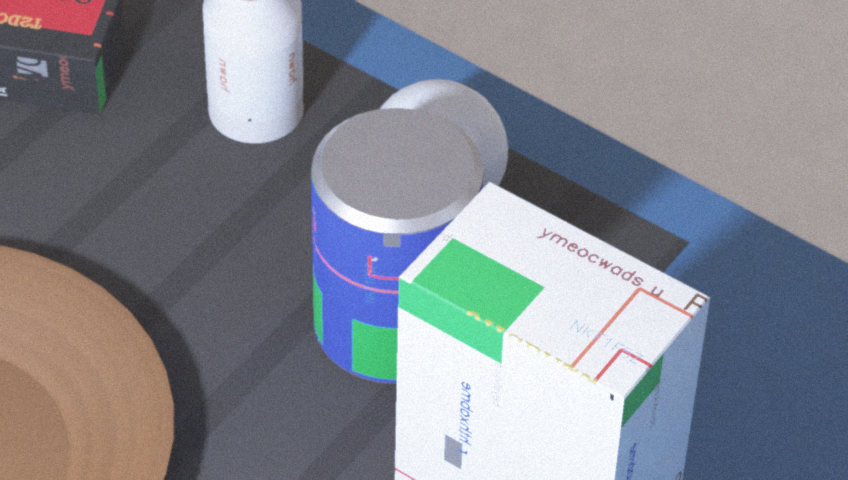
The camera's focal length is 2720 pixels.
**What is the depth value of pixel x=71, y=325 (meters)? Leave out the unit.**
1.23

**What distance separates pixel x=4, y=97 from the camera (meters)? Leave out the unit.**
1.34

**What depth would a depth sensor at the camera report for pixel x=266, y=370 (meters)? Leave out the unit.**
1.23

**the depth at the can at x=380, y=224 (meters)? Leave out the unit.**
1.15

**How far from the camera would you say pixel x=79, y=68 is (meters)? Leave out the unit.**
1.32

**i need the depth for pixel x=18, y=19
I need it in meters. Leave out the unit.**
1.33

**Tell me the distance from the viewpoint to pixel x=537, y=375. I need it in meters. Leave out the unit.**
1.04

